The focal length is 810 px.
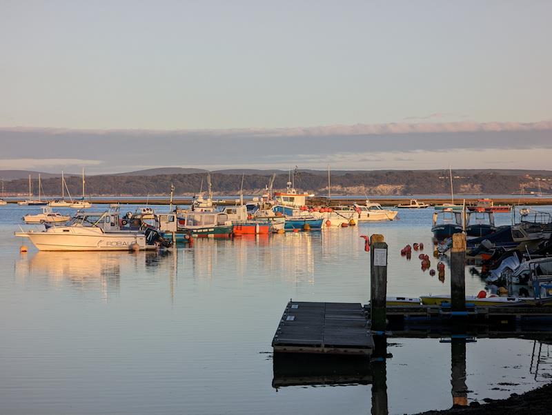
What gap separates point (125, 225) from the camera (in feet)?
193

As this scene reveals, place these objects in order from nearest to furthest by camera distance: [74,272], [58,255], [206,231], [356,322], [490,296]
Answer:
[356,322] < [490,296] < [74,272] < [58,255] < [206,231]

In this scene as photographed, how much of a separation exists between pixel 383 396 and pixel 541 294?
11852 mm

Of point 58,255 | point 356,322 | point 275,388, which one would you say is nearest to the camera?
point 275,388

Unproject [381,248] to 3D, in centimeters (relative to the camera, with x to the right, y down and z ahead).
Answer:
(255, 99, 1950)

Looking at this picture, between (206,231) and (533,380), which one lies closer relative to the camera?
(533,380)

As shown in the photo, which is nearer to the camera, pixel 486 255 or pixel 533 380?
pixel 533 380

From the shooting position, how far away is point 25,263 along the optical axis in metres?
42.6

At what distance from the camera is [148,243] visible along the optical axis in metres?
49.9

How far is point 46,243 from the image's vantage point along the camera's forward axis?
159ft

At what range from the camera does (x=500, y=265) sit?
113ft

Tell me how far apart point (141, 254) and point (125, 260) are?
3.63 meters

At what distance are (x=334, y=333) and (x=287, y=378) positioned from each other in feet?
6.18

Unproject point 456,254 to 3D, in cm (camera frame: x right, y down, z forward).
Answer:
(483, 125, 2167)

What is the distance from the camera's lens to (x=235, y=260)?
43250 mm

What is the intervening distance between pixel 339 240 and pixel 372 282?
137 feet

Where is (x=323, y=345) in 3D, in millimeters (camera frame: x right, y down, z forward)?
(996, 2860, 16828)

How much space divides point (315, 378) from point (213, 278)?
19.1m

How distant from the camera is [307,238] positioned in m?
64.1

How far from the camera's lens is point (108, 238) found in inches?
1906

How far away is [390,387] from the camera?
1627cm

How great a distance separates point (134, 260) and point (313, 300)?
17987mm

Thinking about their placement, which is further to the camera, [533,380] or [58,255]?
[58,255]
